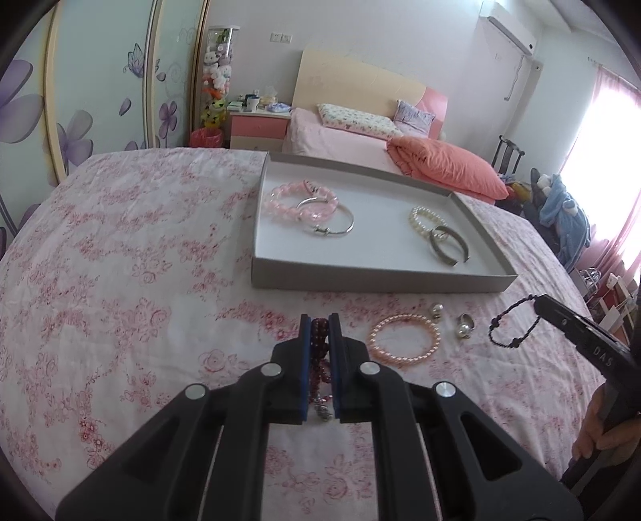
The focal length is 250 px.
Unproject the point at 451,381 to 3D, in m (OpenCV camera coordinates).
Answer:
(0.113, 0.103, 0.171)

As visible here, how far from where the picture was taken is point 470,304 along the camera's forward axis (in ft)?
0.796

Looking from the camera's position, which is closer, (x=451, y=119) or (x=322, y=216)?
(x=322, y=216)

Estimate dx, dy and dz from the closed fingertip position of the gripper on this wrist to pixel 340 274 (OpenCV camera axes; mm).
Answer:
(17, -25, 63)

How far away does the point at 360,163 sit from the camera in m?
1.237

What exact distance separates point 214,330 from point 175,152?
339 mm

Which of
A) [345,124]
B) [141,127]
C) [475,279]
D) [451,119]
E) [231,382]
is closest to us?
[231,382]

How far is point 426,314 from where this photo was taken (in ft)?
0.718

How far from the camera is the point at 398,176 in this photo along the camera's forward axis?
0.361 meters

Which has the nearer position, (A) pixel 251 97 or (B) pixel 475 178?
(B) pixel 475 178

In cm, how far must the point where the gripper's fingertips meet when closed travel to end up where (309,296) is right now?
7.5

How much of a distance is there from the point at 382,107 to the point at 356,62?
493 millimetres

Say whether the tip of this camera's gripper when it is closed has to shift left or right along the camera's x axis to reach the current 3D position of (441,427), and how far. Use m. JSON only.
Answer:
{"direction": "right", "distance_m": 0.033}

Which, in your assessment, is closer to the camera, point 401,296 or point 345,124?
point 401,296

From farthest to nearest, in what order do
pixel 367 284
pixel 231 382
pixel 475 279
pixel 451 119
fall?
pixel 451 119 > pixel 475 279 > pixel 367 284 > pixel 231 382

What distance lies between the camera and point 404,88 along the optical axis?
175.2cm

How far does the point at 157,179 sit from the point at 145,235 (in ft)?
0.403

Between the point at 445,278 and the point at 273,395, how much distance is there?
0.677ft

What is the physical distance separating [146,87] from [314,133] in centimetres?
109.9

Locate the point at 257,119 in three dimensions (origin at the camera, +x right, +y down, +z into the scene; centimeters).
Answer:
(-46.9, -107.3, 159.8)

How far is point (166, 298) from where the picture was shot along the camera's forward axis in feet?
0.550

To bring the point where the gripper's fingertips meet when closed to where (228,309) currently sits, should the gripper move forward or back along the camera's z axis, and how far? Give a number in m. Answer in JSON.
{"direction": "forward", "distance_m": 0.047}

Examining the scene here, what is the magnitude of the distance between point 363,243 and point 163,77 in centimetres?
164.7

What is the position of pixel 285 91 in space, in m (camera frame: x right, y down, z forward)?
(-0.294, -1.464, 1.746)

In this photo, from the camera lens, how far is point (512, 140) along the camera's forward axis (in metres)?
2.095

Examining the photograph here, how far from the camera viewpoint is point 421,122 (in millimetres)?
1883

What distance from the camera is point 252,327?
172mm
